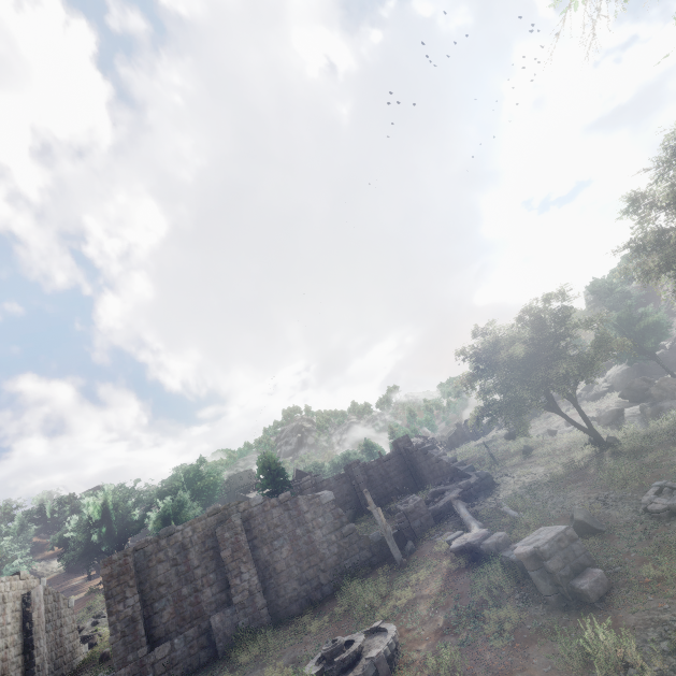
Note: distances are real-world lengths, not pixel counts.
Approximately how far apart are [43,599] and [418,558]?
2175 cm

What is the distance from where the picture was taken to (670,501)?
35.6ft

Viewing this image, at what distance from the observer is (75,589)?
52472 mm

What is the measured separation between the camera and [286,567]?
17064 mm

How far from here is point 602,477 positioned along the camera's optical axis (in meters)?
14.5

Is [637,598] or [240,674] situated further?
[240,674]

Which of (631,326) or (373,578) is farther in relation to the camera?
(631,326)

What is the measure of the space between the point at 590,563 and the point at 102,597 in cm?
4848

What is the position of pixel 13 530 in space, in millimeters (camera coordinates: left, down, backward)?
(67932, 40527, -72132)

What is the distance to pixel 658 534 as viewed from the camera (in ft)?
34.1

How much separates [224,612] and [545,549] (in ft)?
46.7

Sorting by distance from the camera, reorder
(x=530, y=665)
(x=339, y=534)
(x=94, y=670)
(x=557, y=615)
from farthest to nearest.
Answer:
1. (x=94, y=670)
2. (x=339, y=534)
3. (x=557, y=615)
4. (x=530, y=665)

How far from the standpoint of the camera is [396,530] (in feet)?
62.2

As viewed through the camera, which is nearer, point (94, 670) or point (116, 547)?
point (94, 670)

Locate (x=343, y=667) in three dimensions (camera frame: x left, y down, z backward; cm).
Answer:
(-16, 969, -1001)

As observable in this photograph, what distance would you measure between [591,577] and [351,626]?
8.85 m

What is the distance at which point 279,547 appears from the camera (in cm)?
1746

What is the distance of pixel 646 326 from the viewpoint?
54.5 metres

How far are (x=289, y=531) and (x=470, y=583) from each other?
933cm

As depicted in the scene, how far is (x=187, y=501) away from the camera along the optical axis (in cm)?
4193

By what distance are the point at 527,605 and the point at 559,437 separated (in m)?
22.2

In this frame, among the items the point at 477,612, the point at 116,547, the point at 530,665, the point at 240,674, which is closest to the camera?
the point at 530,665

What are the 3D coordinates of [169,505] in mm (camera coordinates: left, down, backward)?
(20826, 20852, -42467)
